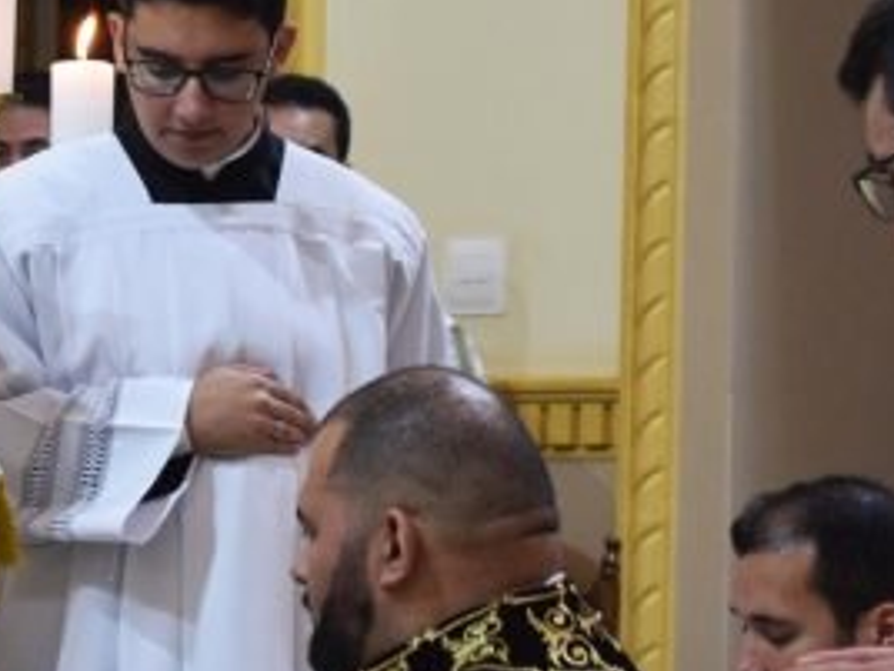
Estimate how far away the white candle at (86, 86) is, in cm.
528.5
